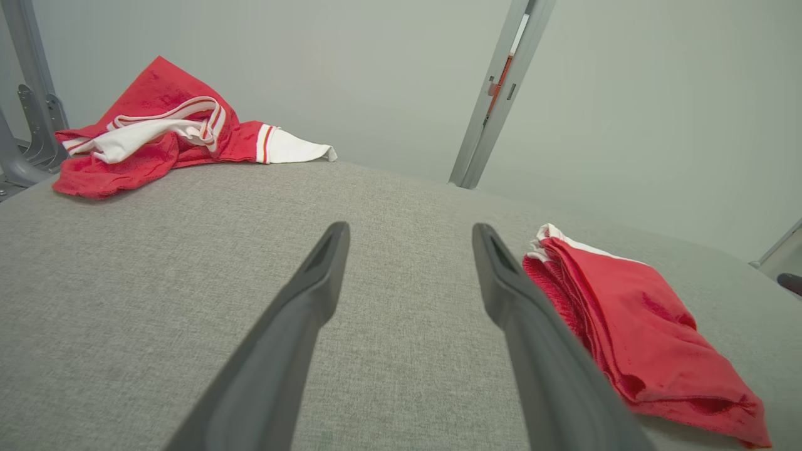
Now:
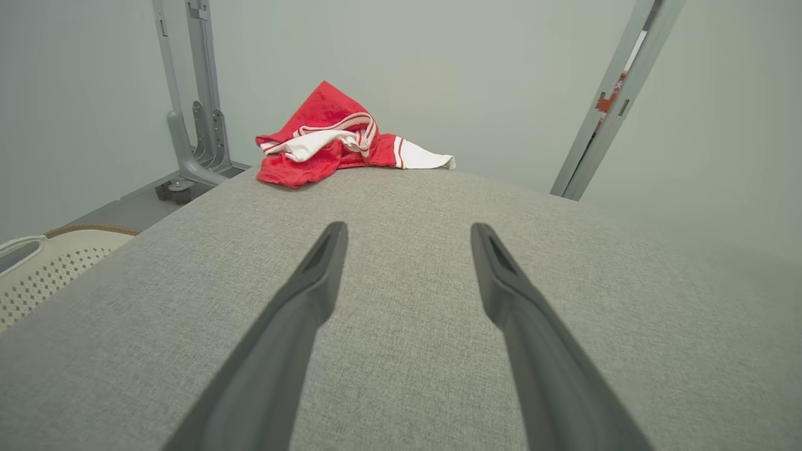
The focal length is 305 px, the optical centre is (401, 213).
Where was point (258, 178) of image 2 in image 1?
[54, 188]
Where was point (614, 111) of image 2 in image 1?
[502, 95]
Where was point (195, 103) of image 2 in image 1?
[21, 86]
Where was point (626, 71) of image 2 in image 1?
[512, 55]
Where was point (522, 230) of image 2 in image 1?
[395, 231]
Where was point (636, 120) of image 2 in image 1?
[523, 104]
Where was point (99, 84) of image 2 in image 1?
out of view
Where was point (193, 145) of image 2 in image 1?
[25, 140]
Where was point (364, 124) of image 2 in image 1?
[211, 110]
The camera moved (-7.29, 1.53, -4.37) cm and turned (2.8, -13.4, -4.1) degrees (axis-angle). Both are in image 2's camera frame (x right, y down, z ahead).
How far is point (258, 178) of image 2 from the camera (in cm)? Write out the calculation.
In image 1: (54, 188)
Lens distortion: too large to triangulate
Depth ~ 37.4 cm
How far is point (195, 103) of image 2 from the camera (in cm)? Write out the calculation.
In image 1: (21, 86)
Lens distortion: too large to triangulate
Depth ~ 84.2 cm
